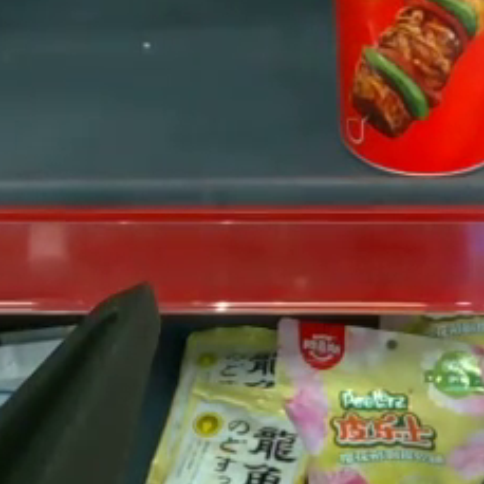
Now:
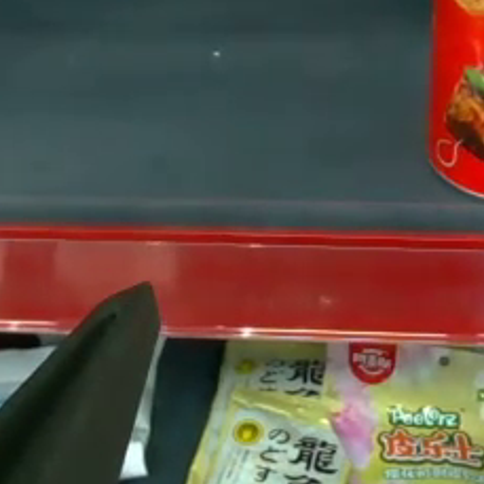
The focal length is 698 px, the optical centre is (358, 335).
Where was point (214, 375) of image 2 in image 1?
[175, 369]
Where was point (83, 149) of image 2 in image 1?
[12, 136]
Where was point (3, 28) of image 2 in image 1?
out of view
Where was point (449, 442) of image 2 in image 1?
[399, 424]
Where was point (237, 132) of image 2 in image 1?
[163, 117]
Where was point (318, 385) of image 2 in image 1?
[274, 375]
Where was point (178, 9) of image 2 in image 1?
[113, 4]
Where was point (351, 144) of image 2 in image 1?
[271, 126]
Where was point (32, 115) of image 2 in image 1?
out of view
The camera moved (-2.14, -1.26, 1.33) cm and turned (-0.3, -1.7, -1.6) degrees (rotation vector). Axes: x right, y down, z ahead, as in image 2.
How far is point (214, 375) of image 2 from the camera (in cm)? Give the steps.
In image 1: (175, 369)
Lens distortion: small
Corrected for the turn = (175, 369) rotated by (0.3, 1.7, 1.6) degrees = (196, 360)
Shift in x = 196 - 214 = -18 px
Pixels from centre = 196 - 358 = -162 px
Depth = (focal length × move right - pixels from centre × move ahead) / shift = (698 × (-2.14) - (-162) × 1.33) / (-18) = (-1493.72 - (-215.46)) / (-18) = -1278.26 / (-18) = 71.0 cm
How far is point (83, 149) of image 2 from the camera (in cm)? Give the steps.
In image 1: (12, 136)
Lens distortion: small
Corrected for the turn = (12, 136) rotated by (0.3, 1.7, 1.6) degrees = (43, 126)
Shift in x = 43 - 83 = -40 px
Pixels from centre = 43 - 358 = -315 px
Depth = (focal length × move right - pixels from centre × move ahead) / shift = (698 × (-2.14) - (-315) × 1.33) / (-40) = (-1493.72 - (-418.95)) / (-40) = -1074.77 / (-40) = 26.9 cm
